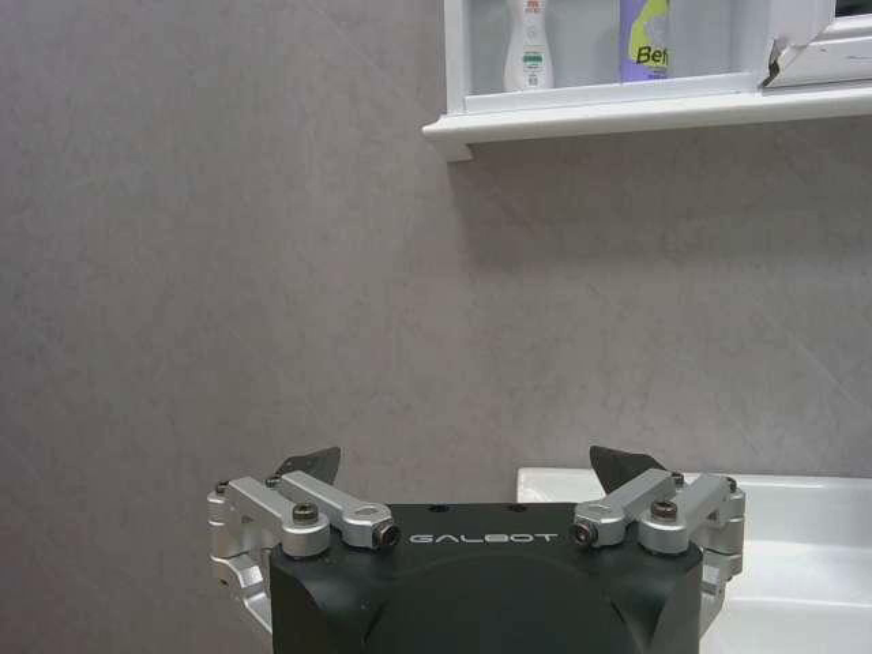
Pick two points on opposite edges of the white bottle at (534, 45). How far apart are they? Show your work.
Physical size ≈ 3.7 cm
Opposite edges: (510, 45), (548, 45)
Apparent size = 548 − 510 = 38 px
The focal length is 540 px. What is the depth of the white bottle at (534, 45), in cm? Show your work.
Distance = focal length × physical size ÷ apparent size = 540 × 3.7 ÷ 38 = 52.6 cm
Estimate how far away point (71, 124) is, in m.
0.694
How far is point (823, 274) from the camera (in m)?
0.556
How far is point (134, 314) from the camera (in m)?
0.717
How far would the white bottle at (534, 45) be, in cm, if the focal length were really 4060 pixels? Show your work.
Distance = focal length × physical size ÷ apparent size = 4060 × 3.7 ÷ 38 = 395.3 cm
